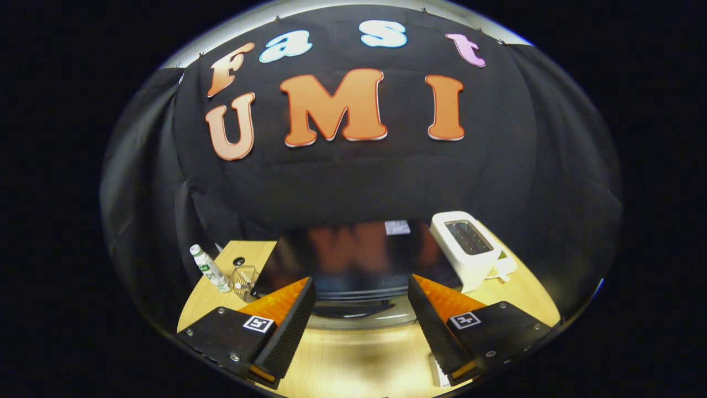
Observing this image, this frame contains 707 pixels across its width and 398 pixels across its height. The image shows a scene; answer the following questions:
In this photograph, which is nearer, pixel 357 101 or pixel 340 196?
pixel 357 101

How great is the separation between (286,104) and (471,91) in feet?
2.282

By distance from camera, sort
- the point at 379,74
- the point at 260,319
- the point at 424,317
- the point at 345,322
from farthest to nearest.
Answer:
the point at 379,74, the point at 345,322, the point at 424,317, the point at 260,319

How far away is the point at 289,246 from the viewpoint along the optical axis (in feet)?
1.012

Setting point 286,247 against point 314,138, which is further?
point 314,138

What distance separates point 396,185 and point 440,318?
22.95 inches

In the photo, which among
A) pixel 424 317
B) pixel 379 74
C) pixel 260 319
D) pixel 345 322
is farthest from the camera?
pixel 379 74

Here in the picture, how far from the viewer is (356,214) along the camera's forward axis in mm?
677

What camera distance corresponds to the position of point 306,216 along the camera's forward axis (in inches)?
26.88

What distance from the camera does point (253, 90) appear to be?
0.446 m

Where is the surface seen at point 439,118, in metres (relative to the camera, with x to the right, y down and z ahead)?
(0.282, -0.352, 0.519)

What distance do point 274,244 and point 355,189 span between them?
37.3 centimetres

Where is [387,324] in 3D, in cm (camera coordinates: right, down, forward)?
(5.5, 26.1, 27.4)

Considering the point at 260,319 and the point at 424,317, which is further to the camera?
the point at 424,317

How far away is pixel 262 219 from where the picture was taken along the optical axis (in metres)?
0.699

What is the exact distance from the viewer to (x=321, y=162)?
1.931 feet

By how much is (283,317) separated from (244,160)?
0.694 metres

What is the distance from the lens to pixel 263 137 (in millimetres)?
538

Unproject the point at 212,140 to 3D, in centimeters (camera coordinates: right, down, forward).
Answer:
(-62.1, -32.3, 53.0)

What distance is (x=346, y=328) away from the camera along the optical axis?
27.7 cm

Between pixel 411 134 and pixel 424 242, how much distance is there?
17.39 inches

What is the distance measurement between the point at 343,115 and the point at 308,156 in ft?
0.646

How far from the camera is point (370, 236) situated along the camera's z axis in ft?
1.040
